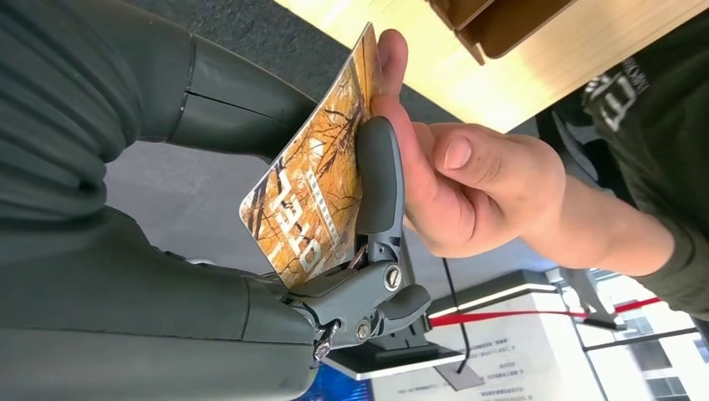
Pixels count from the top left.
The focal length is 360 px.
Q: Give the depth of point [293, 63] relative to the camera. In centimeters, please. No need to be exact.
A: approx. 129 centimeters
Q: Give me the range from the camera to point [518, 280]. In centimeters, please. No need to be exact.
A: approx. 513 centimeters
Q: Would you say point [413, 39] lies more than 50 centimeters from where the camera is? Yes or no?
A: no
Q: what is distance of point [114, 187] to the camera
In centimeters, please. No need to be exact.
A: approx. 175 centimeters
